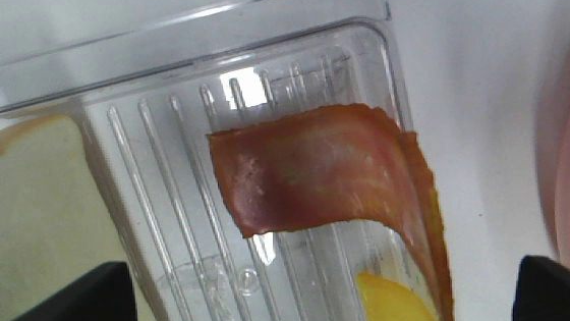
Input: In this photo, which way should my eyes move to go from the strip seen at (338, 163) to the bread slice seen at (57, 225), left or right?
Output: Left
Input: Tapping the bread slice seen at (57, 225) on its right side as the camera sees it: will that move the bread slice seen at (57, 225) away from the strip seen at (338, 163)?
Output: Yes
